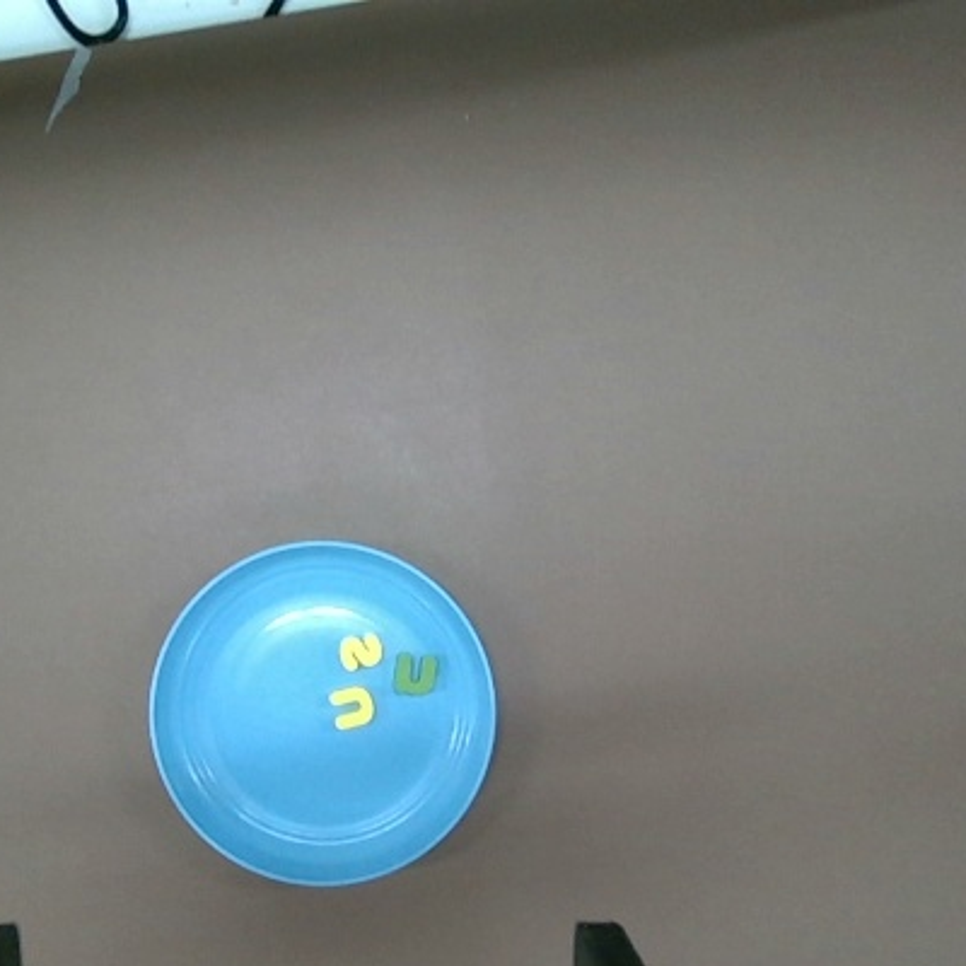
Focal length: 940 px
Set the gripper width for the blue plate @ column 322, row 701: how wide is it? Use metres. Around 0.197 metres
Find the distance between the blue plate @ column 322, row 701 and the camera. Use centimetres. Around 55.3 centimetres
